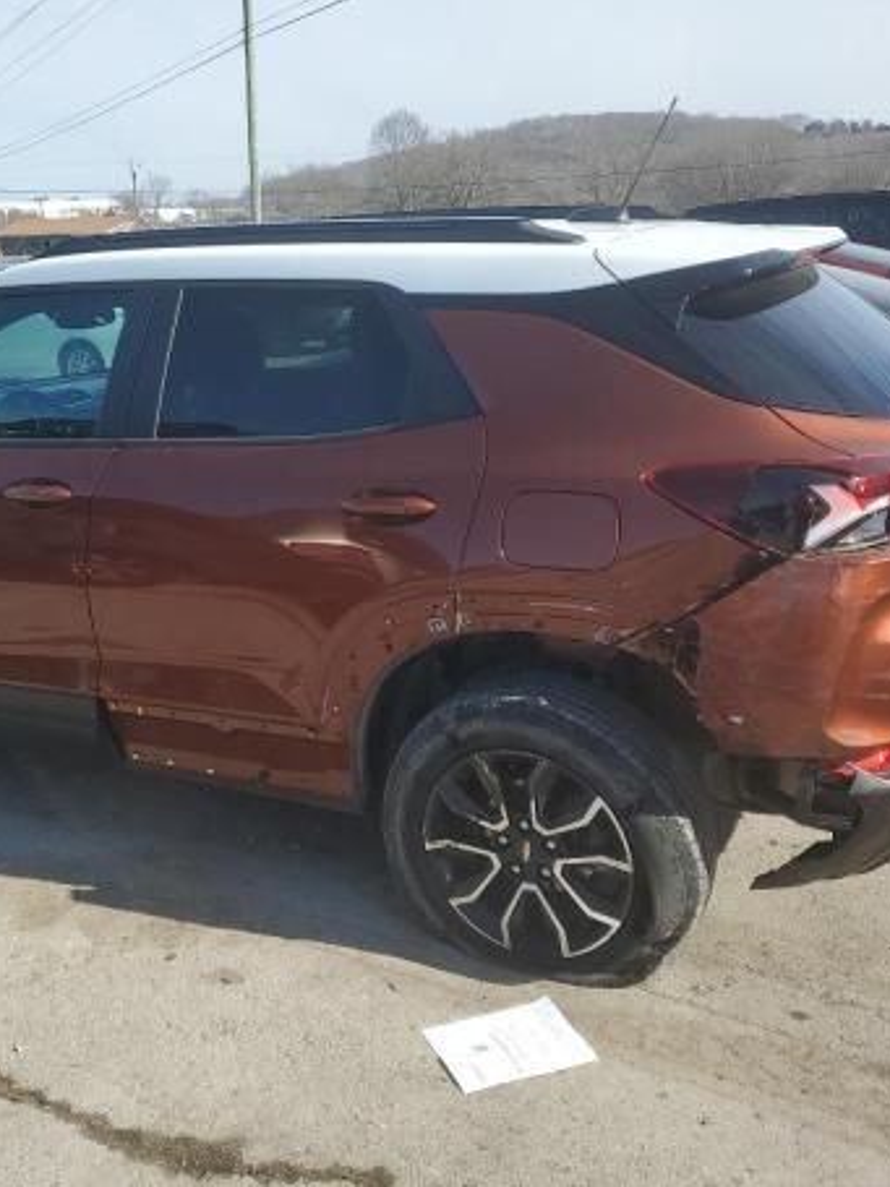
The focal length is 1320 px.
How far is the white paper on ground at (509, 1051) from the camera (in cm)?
300.4
